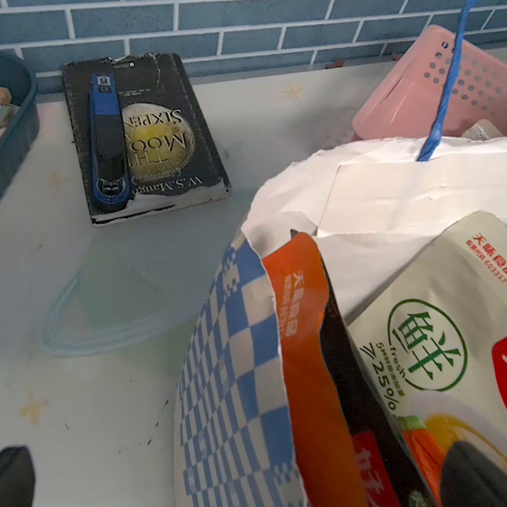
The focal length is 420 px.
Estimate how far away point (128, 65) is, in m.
0.526
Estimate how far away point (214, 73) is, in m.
0.601
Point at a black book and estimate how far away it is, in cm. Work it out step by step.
Position in the image: (179, 176)
Opposite edges: (76, 146), (204, 119)
Size in the image = √((204 - 76)² + (146 - 119)²) = 131 px
Actual size ≈ 14.5 cm
Distance from the camera = focal length × actual size / size in the image = 420 × 14.5 / 131 = 46.5 cm
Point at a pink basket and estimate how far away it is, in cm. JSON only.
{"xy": [495, 94], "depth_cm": 51.9}
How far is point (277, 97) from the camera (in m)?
0.575
